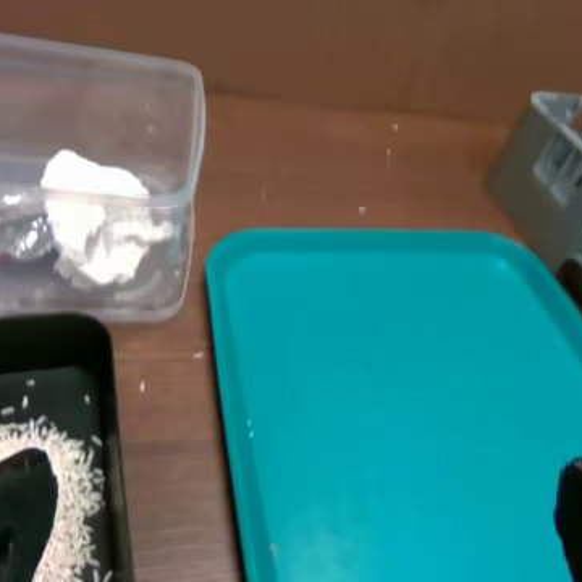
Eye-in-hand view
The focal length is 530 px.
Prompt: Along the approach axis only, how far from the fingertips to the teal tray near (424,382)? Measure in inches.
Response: Roughly 9.2 in.

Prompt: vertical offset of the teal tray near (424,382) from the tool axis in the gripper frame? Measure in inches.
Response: Move 5.8 in down.

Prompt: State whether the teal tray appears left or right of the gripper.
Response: Looks like right.

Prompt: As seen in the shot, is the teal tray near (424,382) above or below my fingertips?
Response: The teal tray near (424,382) appears above the fingertips in the shot.

